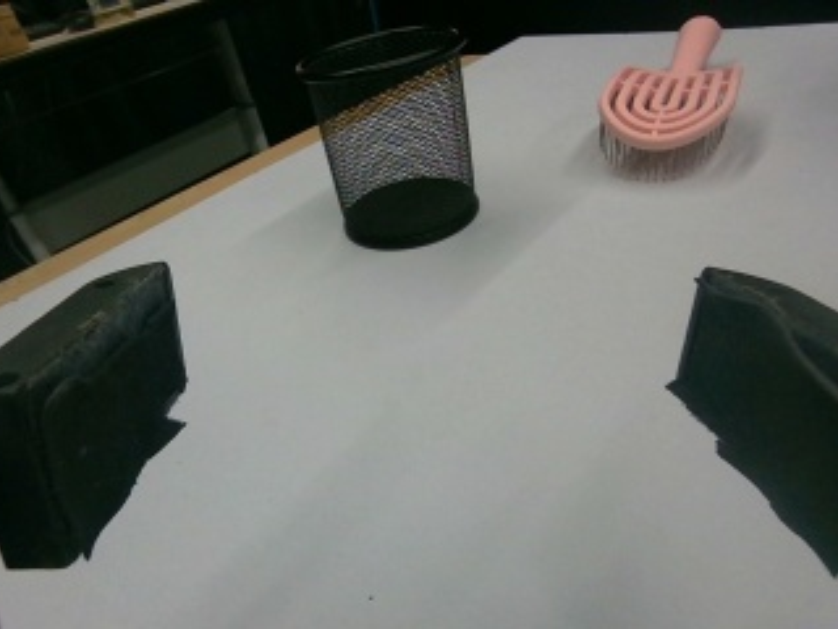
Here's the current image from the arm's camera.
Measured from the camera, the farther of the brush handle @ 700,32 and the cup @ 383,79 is the brush handle.
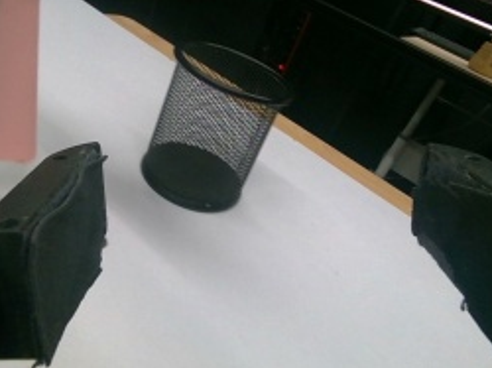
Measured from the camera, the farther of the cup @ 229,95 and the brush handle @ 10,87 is the cup.
